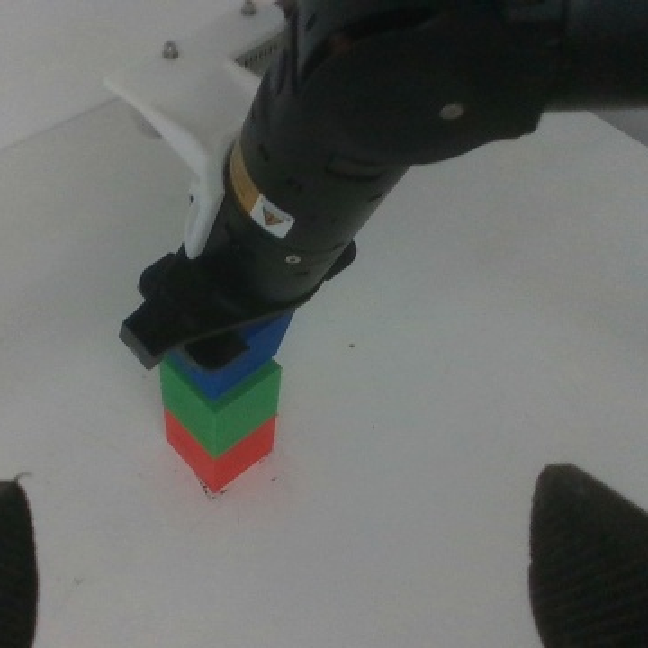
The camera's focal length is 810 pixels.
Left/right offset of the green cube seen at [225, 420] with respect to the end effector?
Roughly 2.0 centimeters to the left for the green cube seen at [225, 420].
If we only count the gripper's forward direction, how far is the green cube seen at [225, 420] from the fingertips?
Estimated 29.8 centimeters.
